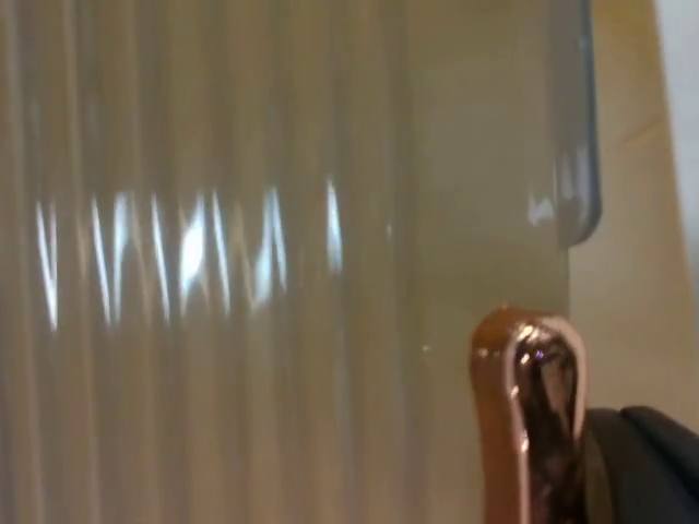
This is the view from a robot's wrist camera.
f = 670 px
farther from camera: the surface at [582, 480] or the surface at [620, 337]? Probably the surface at [620, 337].
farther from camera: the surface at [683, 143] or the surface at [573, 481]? Probably the surface at [683, 143].
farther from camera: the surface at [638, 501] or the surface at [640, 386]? Probably the surface at [640, 386].
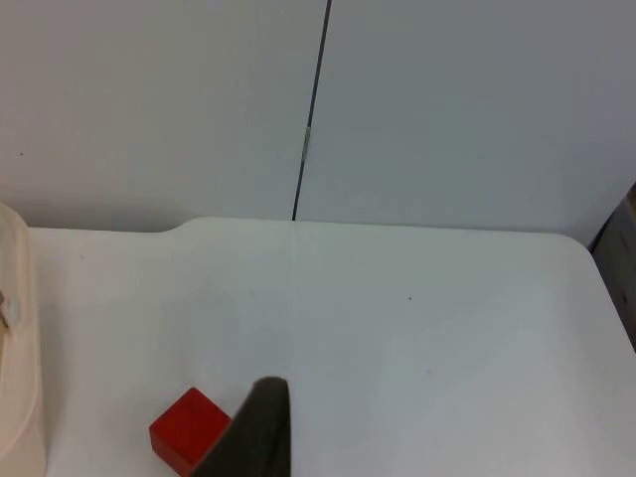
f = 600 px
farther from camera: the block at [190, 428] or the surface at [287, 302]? Probably the surface at [287, 302].
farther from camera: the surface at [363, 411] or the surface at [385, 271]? Probably the surface at [385, 271].
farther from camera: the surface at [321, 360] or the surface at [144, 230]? Probably the surface at [144, 230].
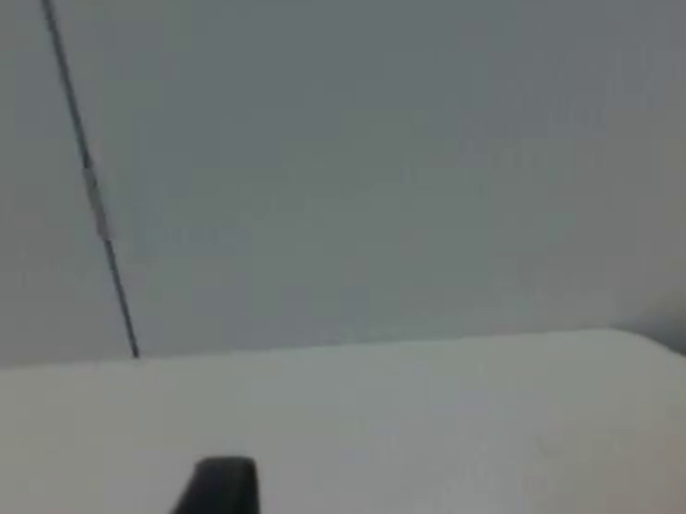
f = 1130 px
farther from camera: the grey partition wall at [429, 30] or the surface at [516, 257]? Probably the surface at [516, 257].
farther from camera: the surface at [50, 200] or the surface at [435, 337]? Probably the surface at [435, 337].
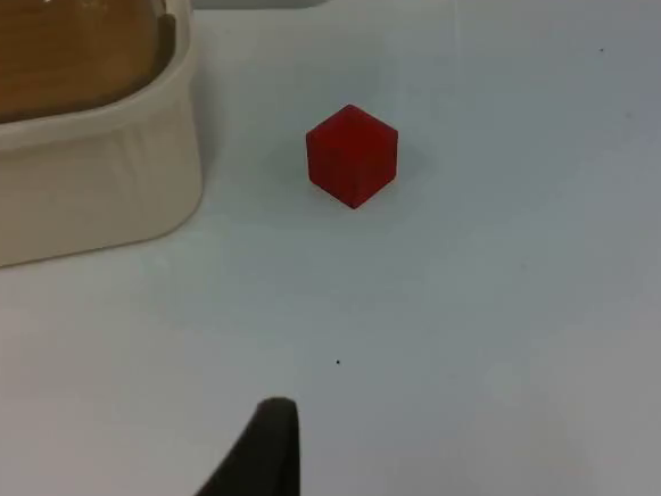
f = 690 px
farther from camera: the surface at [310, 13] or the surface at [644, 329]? Probably the surface at [310, 13].
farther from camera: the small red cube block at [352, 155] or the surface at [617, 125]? Probably the surface at [617, 125].
